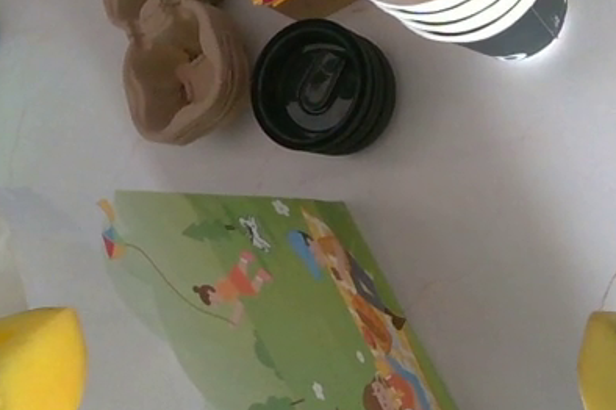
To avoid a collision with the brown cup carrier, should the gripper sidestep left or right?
Right
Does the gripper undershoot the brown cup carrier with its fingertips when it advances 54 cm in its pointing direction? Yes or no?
No
